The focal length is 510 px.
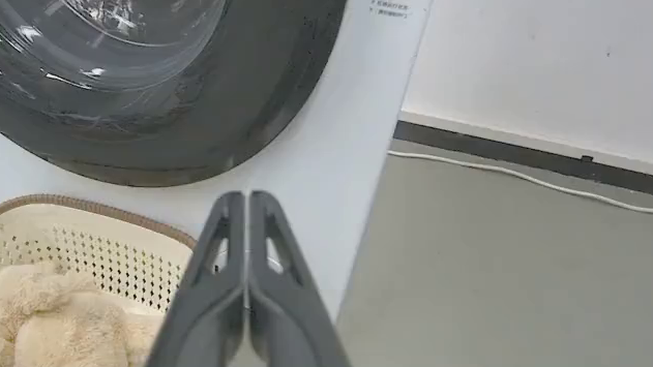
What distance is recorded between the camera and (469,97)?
1.015 metres

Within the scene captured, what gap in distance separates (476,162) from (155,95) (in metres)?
0.741

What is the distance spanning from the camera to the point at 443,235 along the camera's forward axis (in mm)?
893

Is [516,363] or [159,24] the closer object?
[159,24]

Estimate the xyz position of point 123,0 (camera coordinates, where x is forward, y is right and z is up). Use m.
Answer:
(0.477, -0.200, 0.183)

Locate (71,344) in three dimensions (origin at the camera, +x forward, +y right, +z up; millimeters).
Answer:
(495, -263, -169)

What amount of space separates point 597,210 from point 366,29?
764 mm

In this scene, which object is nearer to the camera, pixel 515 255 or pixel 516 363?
pixel 516 363

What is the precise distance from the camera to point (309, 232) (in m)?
0.552

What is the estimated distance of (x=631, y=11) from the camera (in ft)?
2.878

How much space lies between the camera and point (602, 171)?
1045 mm

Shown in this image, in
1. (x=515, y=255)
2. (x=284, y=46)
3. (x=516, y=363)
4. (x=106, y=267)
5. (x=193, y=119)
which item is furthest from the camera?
(x=515, y=255)

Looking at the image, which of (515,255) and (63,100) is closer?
(63,100)

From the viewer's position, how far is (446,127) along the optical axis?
1.055 m

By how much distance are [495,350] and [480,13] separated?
549 mm

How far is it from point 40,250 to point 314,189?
1.245 feet

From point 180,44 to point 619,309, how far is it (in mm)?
733

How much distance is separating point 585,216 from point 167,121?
80.3 centimetres

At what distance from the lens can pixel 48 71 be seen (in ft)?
1.603

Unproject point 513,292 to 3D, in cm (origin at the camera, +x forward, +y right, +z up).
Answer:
(81.7, 27.3, -16.1)

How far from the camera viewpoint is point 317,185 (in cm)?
51.3

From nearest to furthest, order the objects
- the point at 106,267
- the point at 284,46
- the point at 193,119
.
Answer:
the point at 284,46 < the point at 193,119 < the point at 106,267

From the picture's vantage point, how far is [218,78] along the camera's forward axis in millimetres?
427
